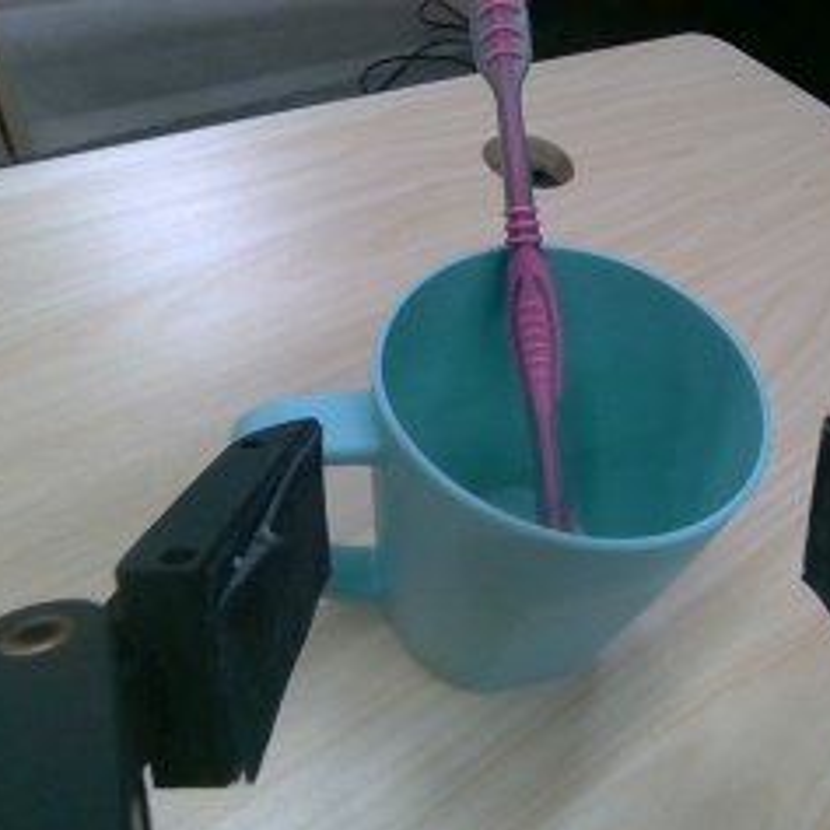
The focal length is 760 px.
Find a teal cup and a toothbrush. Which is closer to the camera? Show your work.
Teal cup: pixel (506, 593), depth ≈ 15.8 cm
Toothbrush: pixel (541, 313), depth ≈ 18.6 cm
Depths: 15.8 < 18.6
Answer: teal cup
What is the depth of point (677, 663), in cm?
23.6
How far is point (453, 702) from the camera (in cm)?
21.6
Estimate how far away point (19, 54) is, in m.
1.564
